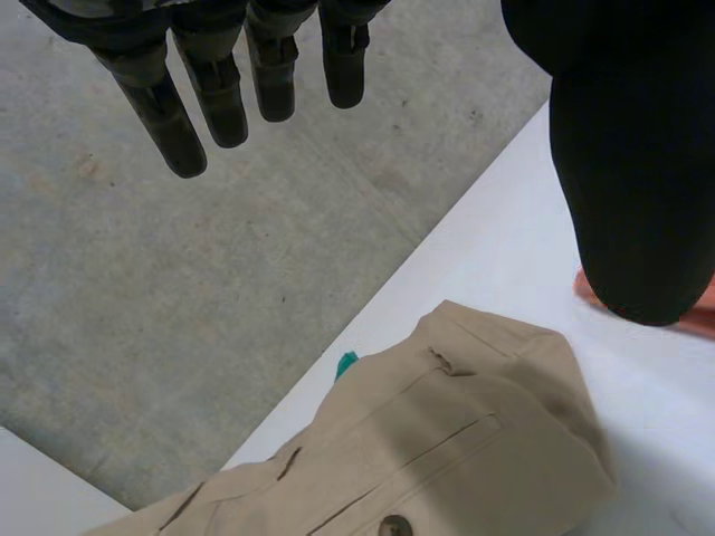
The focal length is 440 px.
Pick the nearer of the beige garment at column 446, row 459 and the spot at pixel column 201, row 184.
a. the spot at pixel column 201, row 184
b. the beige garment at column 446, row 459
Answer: b
